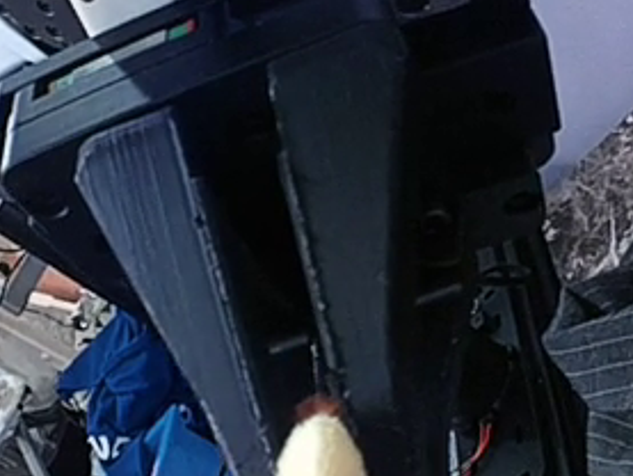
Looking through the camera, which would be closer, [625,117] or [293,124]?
[293,124]

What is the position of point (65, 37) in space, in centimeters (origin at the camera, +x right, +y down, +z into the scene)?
(-8.5, -6.7, 24.9)

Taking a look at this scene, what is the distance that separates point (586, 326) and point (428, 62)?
0.262 metres

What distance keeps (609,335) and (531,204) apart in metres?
0.222

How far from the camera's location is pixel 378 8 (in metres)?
0.114

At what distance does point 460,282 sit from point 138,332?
696 mm

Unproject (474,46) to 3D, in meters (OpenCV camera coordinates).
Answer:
(0.027, -0.033, 0.131)

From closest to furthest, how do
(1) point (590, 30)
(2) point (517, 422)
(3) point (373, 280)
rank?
1. (3) point (373, 280)
2. (2) point (517, 422)
3. (1) point (590, 30)

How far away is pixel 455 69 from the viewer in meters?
0.131

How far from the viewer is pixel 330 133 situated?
0.354 ft

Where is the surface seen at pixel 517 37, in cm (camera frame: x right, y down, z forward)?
(3.4, -3.4, 12.8)

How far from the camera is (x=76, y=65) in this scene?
5.32 inches

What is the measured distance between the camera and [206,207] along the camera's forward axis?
0.110 metres

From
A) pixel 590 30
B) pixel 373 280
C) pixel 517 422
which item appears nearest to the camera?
pixel 373 280

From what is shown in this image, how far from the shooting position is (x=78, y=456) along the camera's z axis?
3.672 metres

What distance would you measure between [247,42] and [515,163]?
59 millimetres

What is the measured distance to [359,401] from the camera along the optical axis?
9.9cm

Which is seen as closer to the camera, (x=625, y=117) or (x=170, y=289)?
(x=170, y=289)

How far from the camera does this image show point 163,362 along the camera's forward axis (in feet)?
2.607

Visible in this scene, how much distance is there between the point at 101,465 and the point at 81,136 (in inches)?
29.94

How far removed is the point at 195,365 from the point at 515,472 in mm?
387

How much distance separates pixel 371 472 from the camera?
97 millimetres
